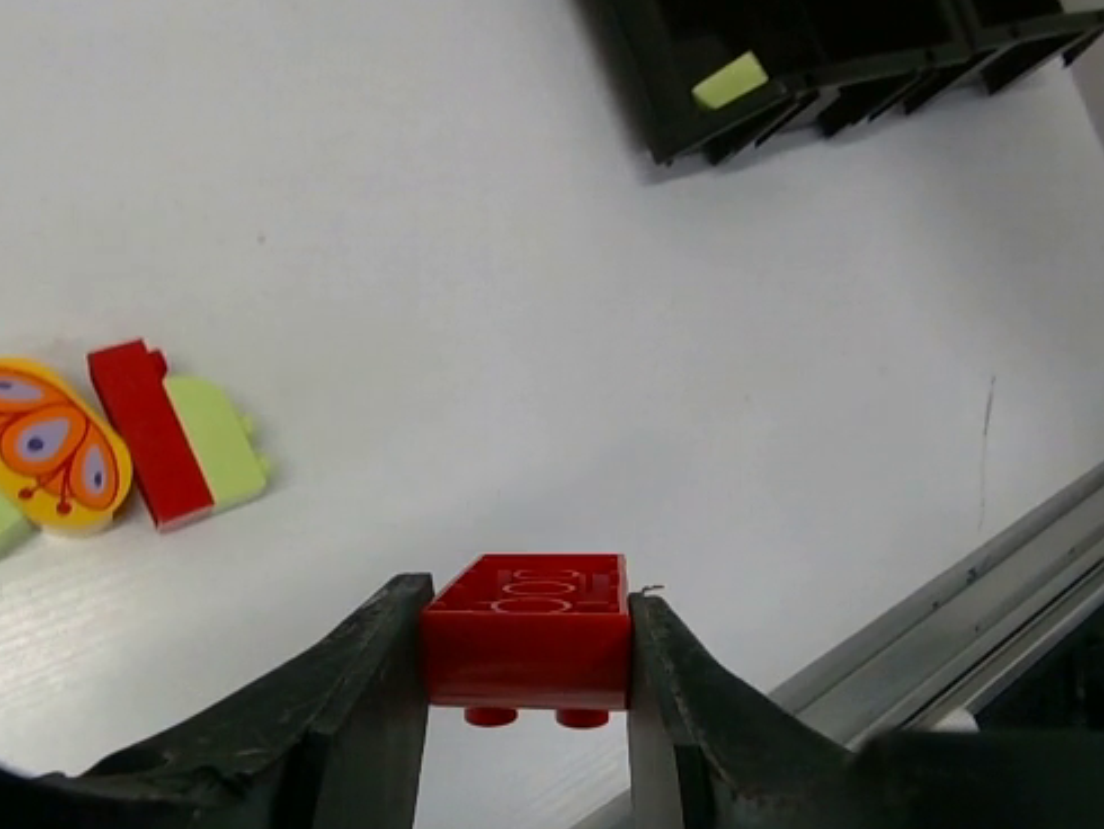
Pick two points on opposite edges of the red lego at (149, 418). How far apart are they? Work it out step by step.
Actual size: about 6.6 cm
Opposite edges: (117, 344), (193, 520)
Size in the image = sqrt((193 - 117)^2 + (520 - 344)^2) = 192 px
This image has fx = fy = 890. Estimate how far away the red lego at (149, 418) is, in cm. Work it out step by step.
Distance = focal length * actual size / size in the image = 890 * 6.6 / 192 = 30.6 cm
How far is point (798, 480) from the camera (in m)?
0.46
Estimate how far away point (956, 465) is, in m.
0.52
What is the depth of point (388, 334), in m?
0.38
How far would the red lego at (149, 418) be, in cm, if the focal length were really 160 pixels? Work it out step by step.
Distance = focal length * actual size / size in the image = 160 * 6.6 / 192 = 5.5 cm
